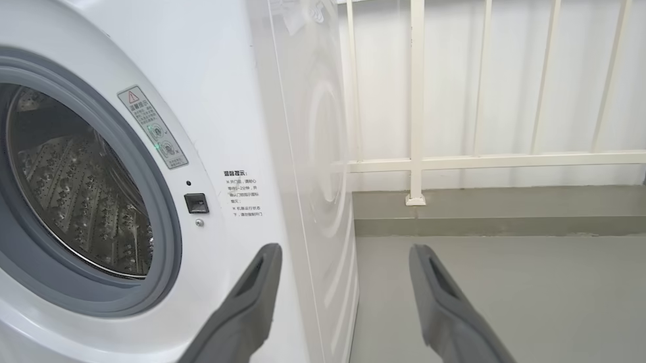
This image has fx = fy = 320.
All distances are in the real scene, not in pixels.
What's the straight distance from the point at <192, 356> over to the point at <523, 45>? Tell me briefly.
56.1in
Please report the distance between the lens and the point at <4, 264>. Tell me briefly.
Its depth is about 18.0in.
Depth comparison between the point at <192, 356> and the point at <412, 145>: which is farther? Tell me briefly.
The farther one is the point at <412, 145>.
